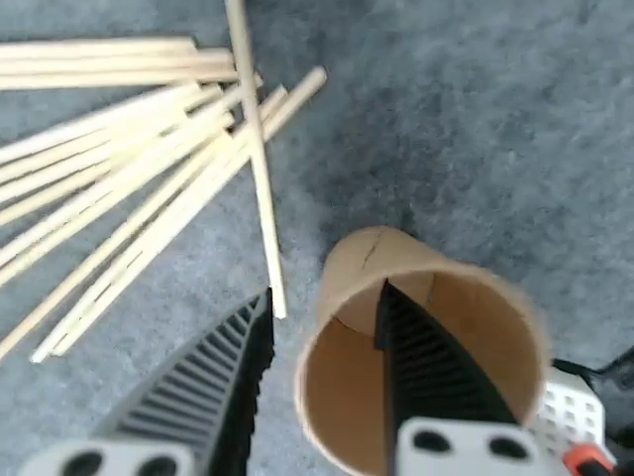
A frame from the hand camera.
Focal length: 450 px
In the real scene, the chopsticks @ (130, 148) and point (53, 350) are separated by 12.0 cm, point to point.
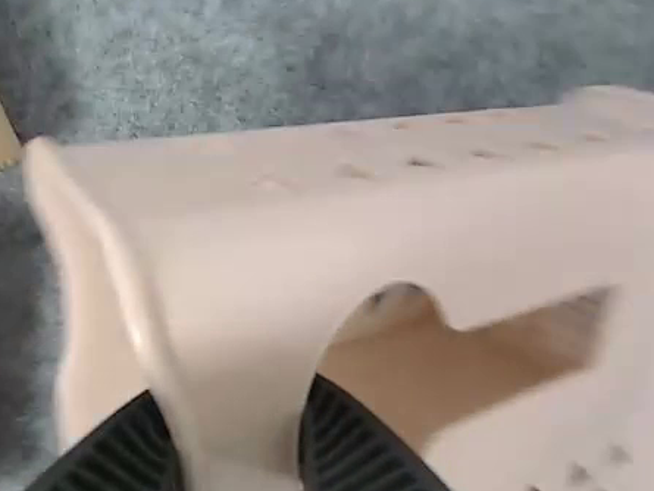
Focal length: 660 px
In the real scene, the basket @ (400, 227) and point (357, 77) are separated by 14.3 cm, point to point.
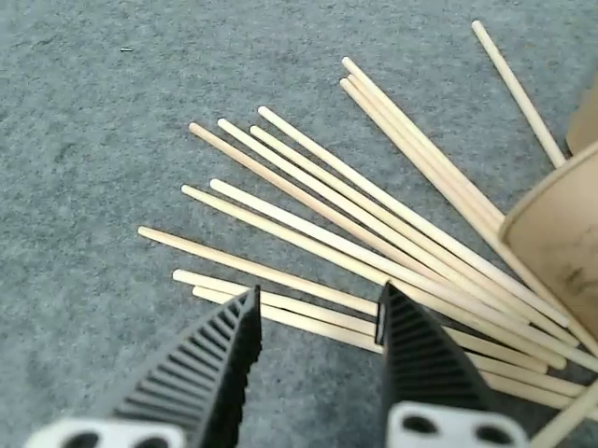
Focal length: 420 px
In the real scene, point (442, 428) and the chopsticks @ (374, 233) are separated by 13.5 cm, point to point.
